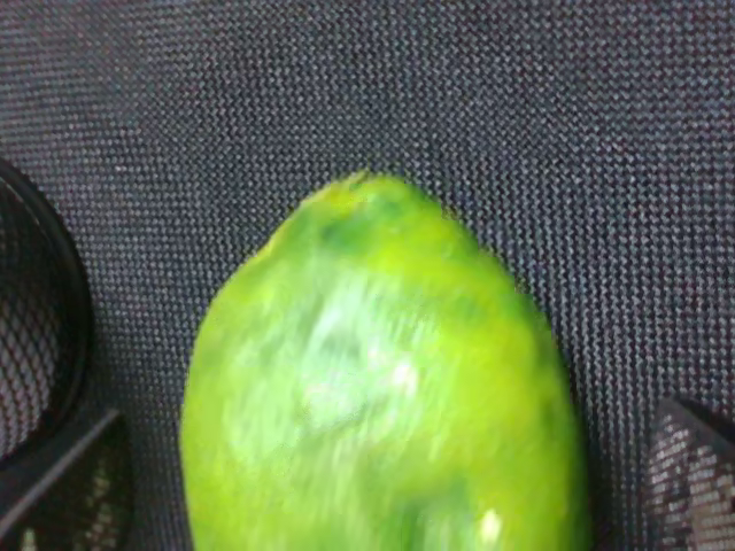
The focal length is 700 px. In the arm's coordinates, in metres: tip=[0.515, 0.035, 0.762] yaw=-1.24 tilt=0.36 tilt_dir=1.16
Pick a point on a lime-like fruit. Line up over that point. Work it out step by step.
Lime-like fruit: at (379, 380)
Going straight down, the gripper lands at: (384, 450)
Error right in the picture ≈ 0.005 m
Error up in the picture ≈ 0.021 m
Picture right, in the arm's axes = (cos(yaw), sin(yaw)) = (cos(-1.24), sin(-1.24)) = (0.325, -0.946)
Picture up, in the arm's axes = (-sin(yaw), cos(yaw)) = (0.946, 0.325)
Move = error right * picture right + error up * picture up = 0.005 * (0.325, -0.946) + 0.021 * (0.946, 0.325) = (0.021, 0.002) m
Goal = tip + move = (0.515, 0.035) + (0.021, 0.002) = (0.536, 0.037) m
Length of the move = sqrt(0.021^2 + 0.002^2) = 0.021 m
Lined up before moving (within 0.02 m)? 0.021 >= 0.02, so no
